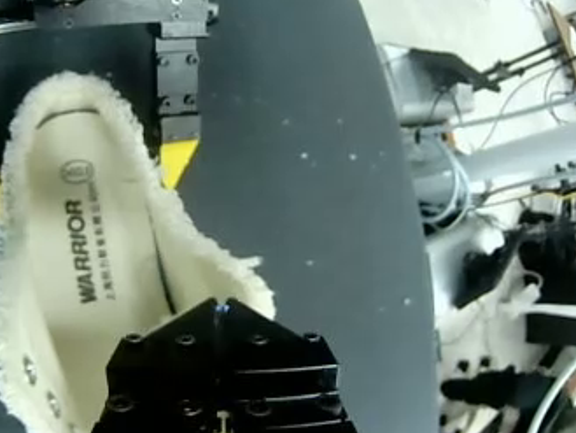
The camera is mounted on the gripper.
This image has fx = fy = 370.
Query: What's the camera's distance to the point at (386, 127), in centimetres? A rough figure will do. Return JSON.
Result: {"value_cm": 31}
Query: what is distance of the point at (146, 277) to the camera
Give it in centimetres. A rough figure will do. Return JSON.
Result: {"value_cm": 17}
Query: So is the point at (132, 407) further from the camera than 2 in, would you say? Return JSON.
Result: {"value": true}
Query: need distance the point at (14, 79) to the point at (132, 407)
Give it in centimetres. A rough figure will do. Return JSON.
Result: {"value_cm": 19}
